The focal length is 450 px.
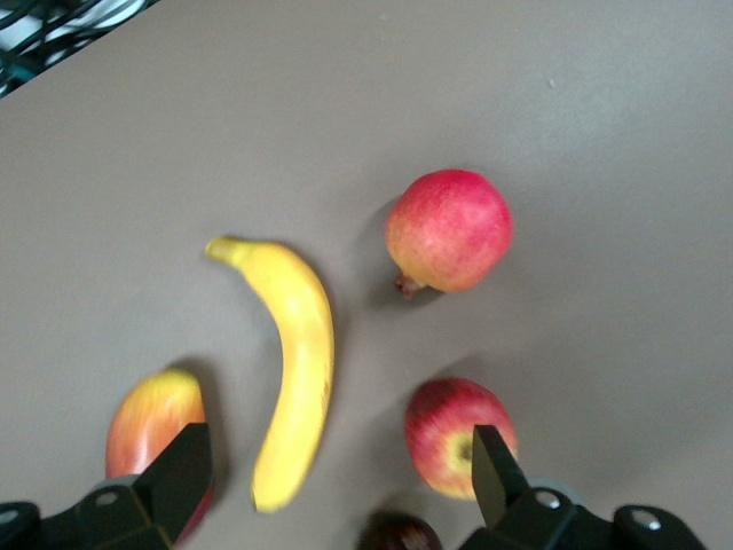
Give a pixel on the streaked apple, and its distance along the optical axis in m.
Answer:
(451, 433), 0.264 m

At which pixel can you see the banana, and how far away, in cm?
(296, 356), 28.4 cm

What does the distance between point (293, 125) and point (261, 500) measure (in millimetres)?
259

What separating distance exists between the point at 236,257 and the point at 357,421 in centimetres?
14.7

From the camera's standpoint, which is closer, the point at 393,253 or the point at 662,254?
the point at 393,253

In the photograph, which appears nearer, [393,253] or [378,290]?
[393,253]

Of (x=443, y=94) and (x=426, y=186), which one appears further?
(x=443, y=94)

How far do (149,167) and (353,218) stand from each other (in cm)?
14.9

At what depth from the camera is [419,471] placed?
0.890ft

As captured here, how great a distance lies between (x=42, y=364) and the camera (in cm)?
31.9

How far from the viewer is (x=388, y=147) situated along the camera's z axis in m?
0.316

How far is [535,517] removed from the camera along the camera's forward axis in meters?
0.099

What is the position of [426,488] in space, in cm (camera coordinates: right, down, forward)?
(4.2, 15.6, 33.1)

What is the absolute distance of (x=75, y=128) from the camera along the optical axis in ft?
1.022

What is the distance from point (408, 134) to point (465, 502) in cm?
27.5

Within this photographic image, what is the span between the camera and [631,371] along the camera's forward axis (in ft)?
1.079

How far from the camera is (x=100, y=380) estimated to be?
12.63 inches

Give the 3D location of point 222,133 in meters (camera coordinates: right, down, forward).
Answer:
(-0.105, -0.104, 0.314)

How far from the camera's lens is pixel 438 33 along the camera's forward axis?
312 mm
